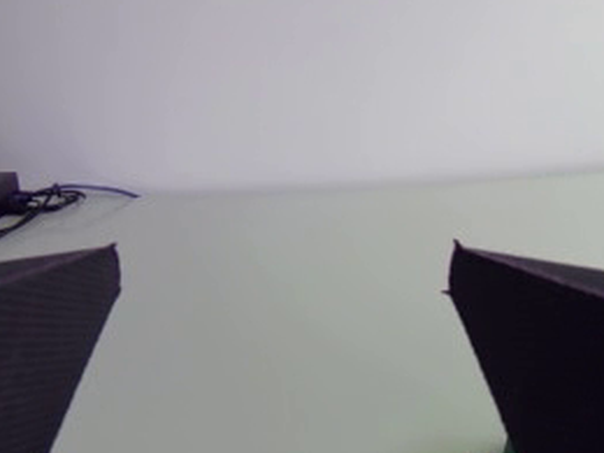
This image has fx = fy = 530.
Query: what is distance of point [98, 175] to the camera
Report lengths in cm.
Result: About 81.7 cm
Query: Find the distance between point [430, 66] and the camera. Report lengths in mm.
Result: About 732 mm
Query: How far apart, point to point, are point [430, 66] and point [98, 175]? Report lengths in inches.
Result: About 21.7 in
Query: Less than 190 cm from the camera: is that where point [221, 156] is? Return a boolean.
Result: True
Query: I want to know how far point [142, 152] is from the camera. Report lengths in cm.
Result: About 79.9 cm
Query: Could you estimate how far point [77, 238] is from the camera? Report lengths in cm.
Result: About 66.0 cm
